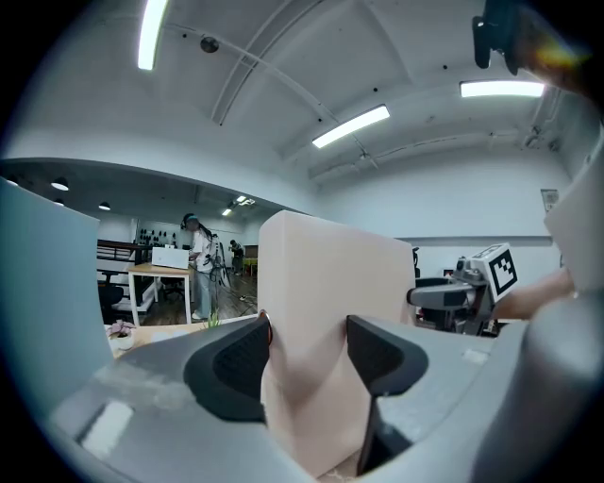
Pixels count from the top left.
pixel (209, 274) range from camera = 69in
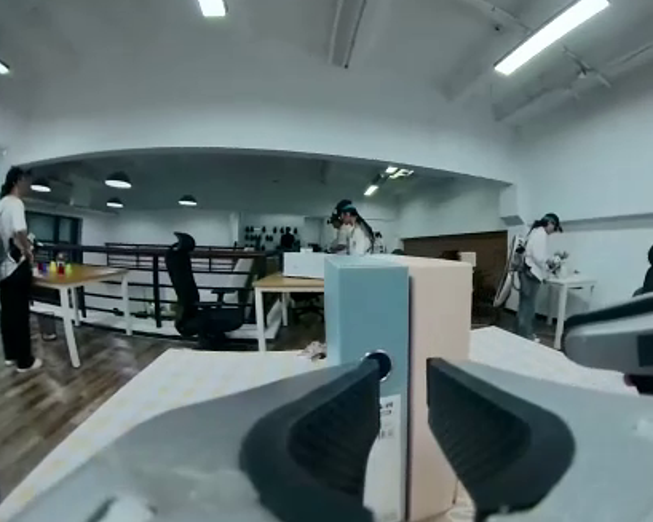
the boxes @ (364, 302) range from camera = 7in
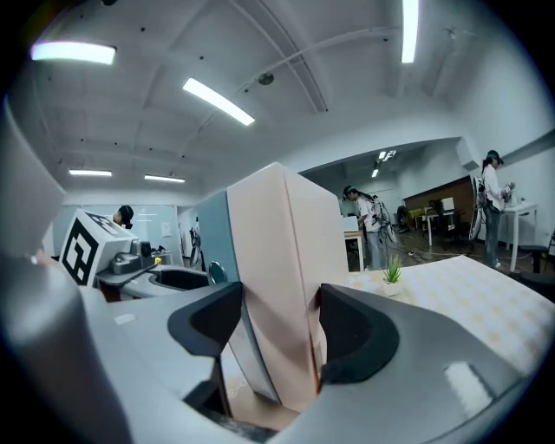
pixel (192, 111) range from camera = 79in
